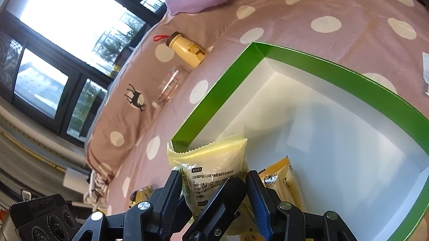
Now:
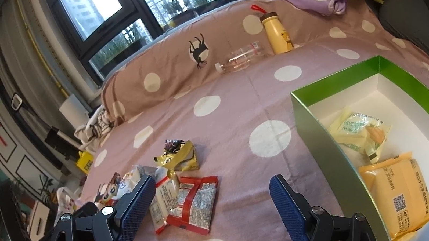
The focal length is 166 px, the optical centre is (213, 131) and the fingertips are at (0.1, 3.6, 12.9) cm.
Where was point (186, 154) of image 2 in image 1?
[142, 199]
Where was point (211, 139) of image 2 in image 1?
[159, 177]
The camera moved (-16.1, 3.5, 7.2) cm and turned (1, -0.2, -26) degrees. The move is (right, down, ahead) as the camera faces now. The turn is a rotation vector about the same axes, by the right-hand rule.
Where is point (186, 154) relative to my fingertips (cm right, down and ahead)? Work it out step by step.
In image 1: (142, 199)
Lens distortion: too large to triangulate
Depth: about 23.7 cm
Right of the camera = (x - centre x) * depth / focal length = (186 - 213) * 23.7 / 166 = -3.9 cm
Down from the camera = (y - centre y) * depth / focal length = (154 - 131) * 23.7 / 166 = 3.3 cm
From the fingertips = (right, down, depth) - fingertips = (-3.9, 3.3, 23.7) - (0.1, 3.6, 12.9) = (-4.0, -0.3, 10.8) cm
Between the fingers? no
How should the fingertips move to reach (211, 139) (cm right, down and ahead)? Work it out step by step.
In image 1: (159, 177)
Lens distortion: too large to triangulate
Depth: about 30.0 cm
Right of the camera = (x - centre x) * depth / focal length = (211 - 213) * 30.0 / 166 = -0.4 cm
Down from the camera = (y - centre y) * depth / focal length = (139 - 131) * 30.0 / 166 = 1.4 cm
From the fingertips = (right, down, depth) - fingertips = (-0.4, 1.4, 30.0) - (0.1, 3.6, 12.9) = (-0.5, -2.2, 17.1) cm
Between the fingers? no
